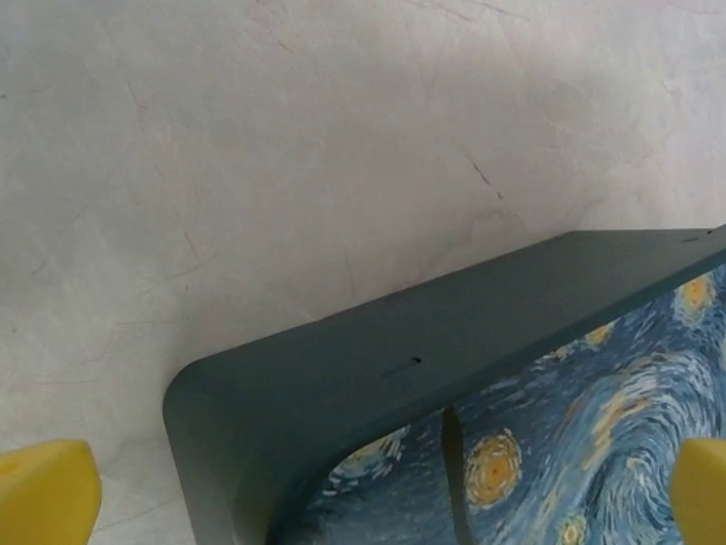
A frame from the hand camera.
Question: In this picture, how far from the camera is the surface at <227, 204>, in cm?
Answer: 14.7 cm from the camera.

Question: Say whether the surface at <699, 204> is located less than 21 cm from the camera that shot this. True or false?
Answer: False.

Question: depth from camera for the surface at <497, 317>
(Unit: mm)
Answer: Approximately 123 mm.

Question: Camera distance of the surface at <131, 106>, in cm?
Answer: 13.4 cm, roughly.

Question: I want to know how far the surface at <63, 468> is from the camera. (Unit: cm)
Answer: 8.6 cm from the camera.

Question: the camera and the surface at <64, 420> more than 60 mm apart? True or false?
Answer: True.

